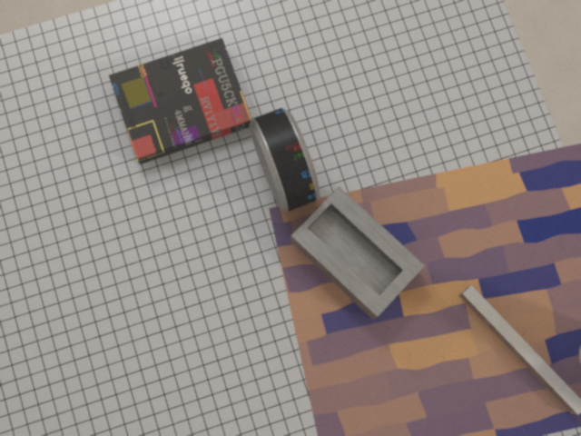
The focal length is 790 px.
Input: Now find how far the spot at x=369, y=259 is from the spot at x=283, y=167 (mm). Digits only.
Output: 121
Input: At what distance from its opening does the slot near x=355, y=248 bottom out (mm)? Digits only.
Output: 19
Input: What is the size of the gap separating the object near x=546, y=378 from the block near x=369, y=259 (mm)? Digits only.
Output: 41
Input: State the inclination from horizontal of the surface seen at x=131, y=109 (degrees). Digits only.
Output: 0
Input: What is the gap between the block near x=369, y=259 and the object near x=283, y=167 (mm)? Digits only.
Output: 5
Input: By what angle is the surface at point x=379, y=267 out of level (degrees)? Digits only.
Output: 0
